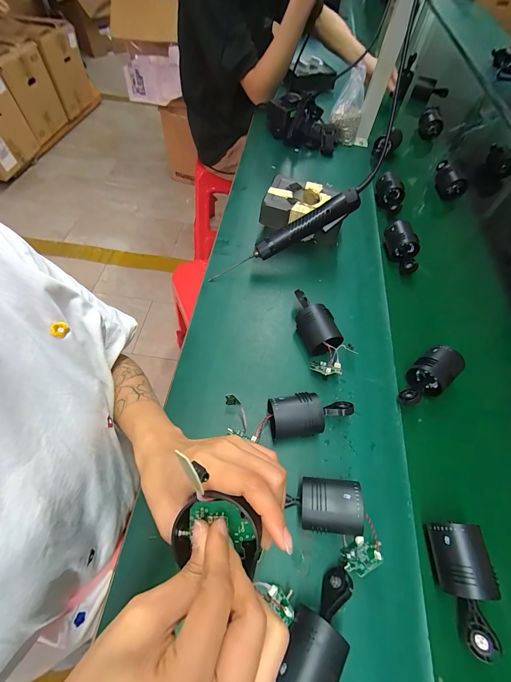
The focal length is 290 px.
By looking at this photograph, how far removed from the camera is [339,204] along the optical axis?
493 mm

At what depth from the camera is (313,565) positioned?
1.108ft

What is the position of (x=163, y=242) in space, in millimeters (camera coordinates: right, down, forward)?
(-546, -586, 1720)

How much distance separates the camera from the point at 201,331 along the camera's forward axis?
486 mm

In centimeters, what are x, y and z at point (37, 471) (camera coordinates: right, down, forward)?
(-16.3, 9.8, 21.6)

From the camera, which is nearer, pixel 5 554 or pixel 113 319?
pixel 5 554

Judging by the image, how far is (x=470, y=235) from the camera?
989 millimetres

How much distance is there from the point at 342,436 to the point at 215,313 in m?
0.281

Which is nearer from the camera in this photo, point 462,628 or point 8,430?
point 8,430

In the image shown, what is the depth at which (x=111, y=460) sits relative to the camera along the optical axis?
0.298m

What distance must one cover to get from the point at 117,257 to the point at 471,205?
5.458ft

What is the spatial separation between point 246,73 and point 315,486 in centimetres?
123.3

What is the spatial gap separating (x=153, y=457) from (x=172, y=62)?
6.280ft

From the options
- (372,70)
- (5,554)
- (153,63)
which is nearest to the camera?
(5,554)

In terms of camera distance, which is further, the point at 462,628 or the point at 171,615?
the point at 462,628

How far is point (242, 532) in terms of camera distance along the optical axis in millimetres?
186

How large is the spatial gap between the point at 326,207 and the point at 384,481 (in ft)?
1.425

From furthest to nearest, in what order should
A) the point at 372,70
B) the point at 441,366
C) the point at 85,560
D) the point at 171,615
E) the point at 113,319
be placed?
the point at 372,70 > the point at 441,366 > the point at 113,319 > the point at 85,560 > the point at 171,615

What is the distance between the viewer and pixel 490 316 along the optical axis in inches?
37.82

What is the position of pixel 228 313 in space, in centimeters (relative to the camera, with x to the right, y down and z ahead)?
(-4.7, -4.8, 50.7)

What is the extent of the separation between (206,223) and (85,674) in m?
1.537

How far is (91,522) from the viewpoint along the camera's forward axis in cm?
28.2

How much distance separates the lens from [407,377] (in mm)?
463
